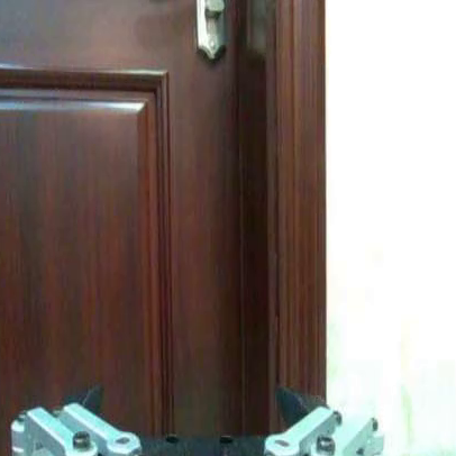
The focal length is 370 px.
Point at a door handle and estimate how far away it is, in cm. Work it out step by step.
Pixel: (206, 39)
Edges: (197, 30), (225, 30)
Apparent span = 225 - 197 = 28 px
Real span ≈ 4.3 cm
Distance from the camera = focal length · real span / apparent span = 370 · 4.3 / 28 = 56.8 cm
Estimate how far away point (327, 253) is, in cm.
50.4
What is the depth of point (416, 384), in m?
0.536
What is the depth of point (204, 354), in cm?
57.7
